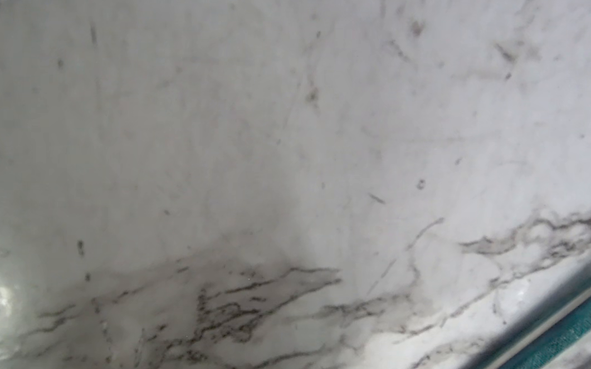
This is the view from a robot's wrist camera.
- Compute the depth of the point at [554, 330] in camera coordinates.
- The camera is 13.7 centimeters from the point at [554, 330].
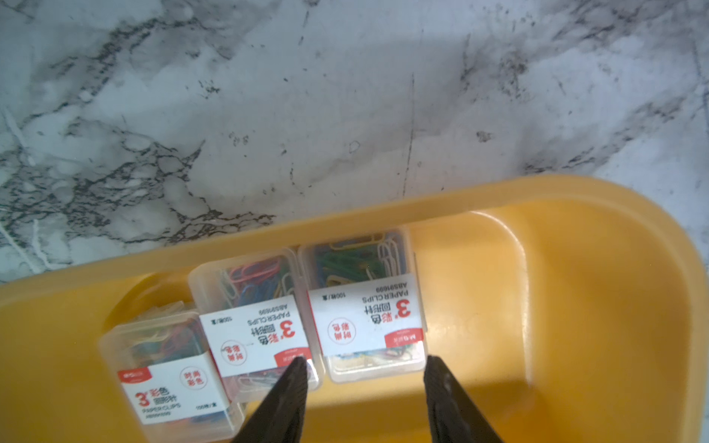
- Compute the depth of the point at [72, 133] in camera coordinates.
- The camera is 12.7 centimeters from the point at [72, 133].
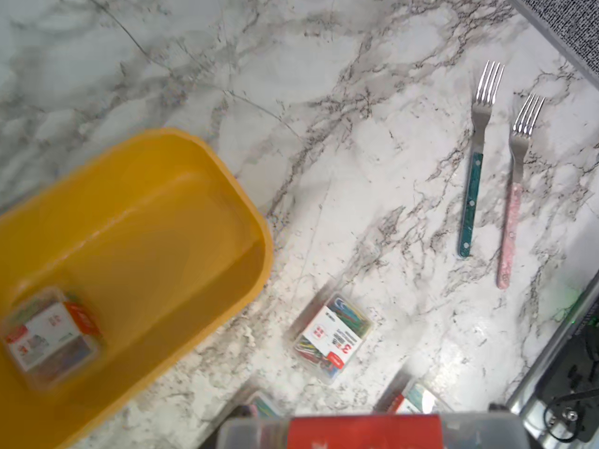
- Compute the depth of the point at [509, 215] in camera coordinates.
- The camera is 31.4 centimeters from the point at [509, 215].
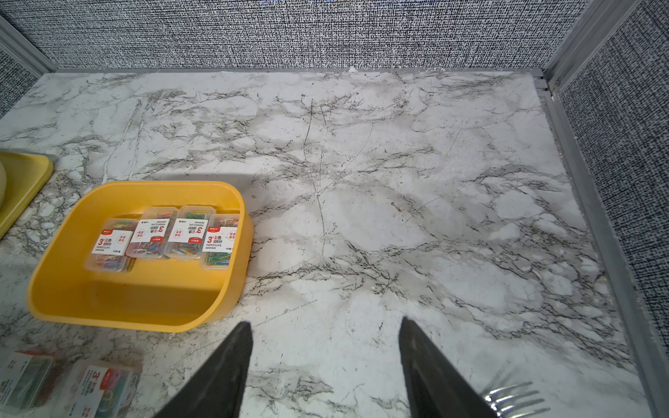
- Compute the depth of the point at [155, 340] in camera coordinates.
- The camera is 29.1 centimeters from the point at [155, 340].
